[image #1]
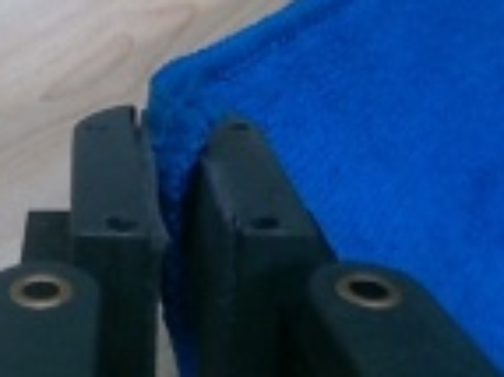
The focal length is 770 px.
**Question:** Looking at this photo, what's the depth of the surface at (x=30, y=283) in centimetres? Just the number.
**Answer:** 7.1

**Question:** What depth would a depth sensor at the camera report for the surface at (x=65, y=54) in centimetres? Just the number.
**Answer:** 22.4

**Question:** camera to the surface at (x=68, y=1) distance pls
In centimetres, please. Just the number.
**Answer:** 23.5

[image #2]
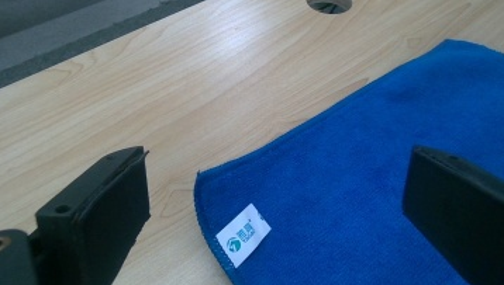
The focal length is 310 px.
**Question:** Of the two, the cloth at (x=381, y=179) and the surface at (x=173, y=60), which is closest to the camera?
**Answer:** cloth at (x=381, y=179)

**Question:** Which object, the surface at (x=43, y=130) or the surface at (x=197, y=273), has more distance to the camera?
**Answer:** surface at (x=43, y=130)

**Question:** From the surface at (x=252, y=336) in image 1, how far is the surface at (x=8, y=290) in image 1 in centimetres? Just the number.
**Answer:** 2.6

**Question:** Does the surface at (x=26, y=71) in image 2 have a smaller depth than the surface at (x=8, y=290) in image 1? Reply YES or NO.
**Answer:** NO.

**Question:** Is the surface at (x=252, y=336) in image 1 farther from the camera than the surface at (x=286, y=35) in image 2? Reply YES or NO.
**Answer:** NO.

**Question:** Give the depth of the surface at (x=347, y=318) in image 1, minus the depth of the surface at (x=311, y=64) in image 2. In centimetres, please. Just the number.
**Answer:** -20.5

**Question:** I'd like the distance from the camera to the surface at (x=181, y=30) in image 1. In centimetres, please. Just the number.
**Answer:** 24.0

